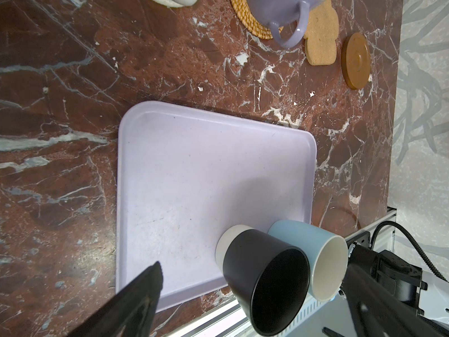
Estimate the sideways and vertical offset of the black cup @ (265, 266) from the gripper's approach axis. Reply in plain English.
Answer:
Aligning the claw with the black cup @ (265, 266) in the tool frame takes 1.4 cm to the right and 7.5 cm down.
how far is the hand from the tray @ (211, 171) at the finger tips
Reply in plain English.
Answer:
The distance separating the tray from the fingertips is 17.4 cm.
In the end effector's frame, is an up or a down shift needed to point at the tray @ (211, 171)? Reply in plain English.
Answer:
In the gripper frame, the vertical direction toward the tray @ (211, 171) is down.
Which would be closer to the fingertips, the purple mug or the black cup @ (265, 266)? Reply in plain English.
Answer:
Relative to the fingertips, the closer of the purple mug and the black cup @ (265, 266) is the black cup.
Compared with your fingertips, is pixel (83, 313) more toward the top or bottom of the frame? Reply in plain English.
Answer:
Pixel (83, 313) is closer to the bottom edge than the fingertips.
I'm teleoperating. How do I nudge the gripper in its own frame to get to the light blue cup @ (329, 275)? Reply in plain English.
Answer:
Measured from the fingertips in the gripper frame, the light blue cup @ (329, 275) lies 11.1 cm to the right, 16.0 cm down and 11.3 cm forward.
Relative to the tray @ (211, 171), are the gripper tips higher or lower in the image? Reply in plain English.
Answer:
In the image, the gripper tips appear lower than the tray @ (211, 171).
